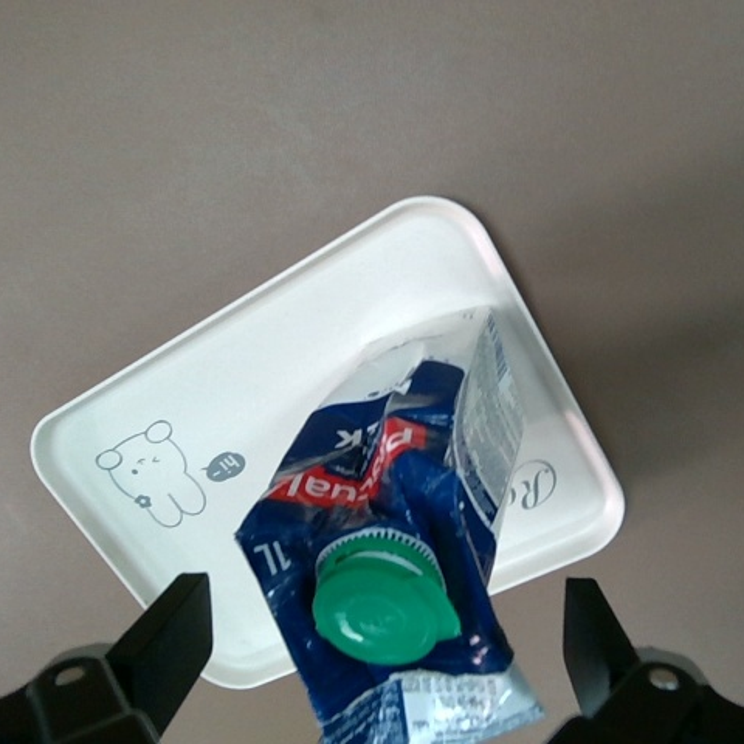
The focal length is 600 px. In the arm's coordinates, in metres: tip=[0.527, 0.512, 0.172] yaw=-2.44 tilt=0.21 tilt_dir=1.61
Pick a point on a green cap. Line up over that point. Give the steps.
Green cap: at (380, 609)
Spot straight below the gripper: (393, 592)
Offset right in the picture ≈ 0.003 m
Offset up in the picture ≈ 0.016 m (measured in the arm's xy plane; from this camera angle, the point appears below the landing spot)
Picture right, in the arm's axes = (cos(yaw), sin(yaw)) = (cos(-2.44), sin(-2.44)) = (-0.764, -0.645)
Picture up, in the arm's axes = (-sin(yaw), cos(yaw)) = (0.645, -0.764)
Move = offset right · picture right + offset up · picture up = 0.003 · (-0.764, -0.645) + 0.016 · (0.645, -0.764) = (0.008, -0.014) m
New position = tip + move = (0.527, 0.512) + (0.008, -0.014) = (0.535, 0.498) m
Length of the move = √(0.008² + (-0.014)²) = 0.016 m
Lined up before the move (within 0.02 m)? 0.016 < 0.02, so yes
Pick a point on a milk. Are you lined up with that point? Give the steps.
Milk: at (399, 527)
Spot straight below the gripper: (393, 592)
Offset right in the picture ≈ 0.006 m
Offset up in the picture ≈ 0.030 m
Picture right, in the arm's axes = (cos(yaw), sin(yaw)) = (cos(-2.44), sin(-2.44)) = (-0.764, -0.645)
Picture up, in the arm's axes = (-sin(yaw), cos(yaw)) = (0.645, -0.764)
Move = offset right · picture right + offset up · picture up = 0.006 · (-0.764, -0.645) + 0.030 · (0.645, -0.764) = (0.015, -0.027) m
New position = tip + move = (0.527, 0.512) + (0.015, -0.027) = (0.542, 0.485) m
Length of the move = √(0.015² + (-0.027)²) = 0.031 m
Lined up (within 0.02 m)? 0.031 ≥ 0.02, so no
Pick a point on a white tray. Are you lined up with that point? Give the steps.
White tray: at (307, 388)
Spot straight below the gripper: (393, 592)
Offset right in the picture ≈ -0.080 m
Offset up in the picture ≈ 0.003 m
Picture right, in the arm's axes = (cos(yaw), sin(yaw)) = (cos(-2.44), sin(-2.44)) = (-0.764, -0.645)
Picture up, in the arm's axes = (-sin(yaw), cos(yaw)) = (0.645, -0.764)
Move = offset right · picture right + offset up · picture up = -0.080 · (-0.764, -0.645) + 0.003 · (0.645, -0.764) = (0.063, 0.049) m
New position = tip + move = (0.527, 0.512) + (0.063, 0.049) = (0.590, 0.561) m
Length of the move = √(0.063² + 0.049²) = 0.080 m
Lined up (within 0.02 m)? 0.080 ≥ 0.02, so no
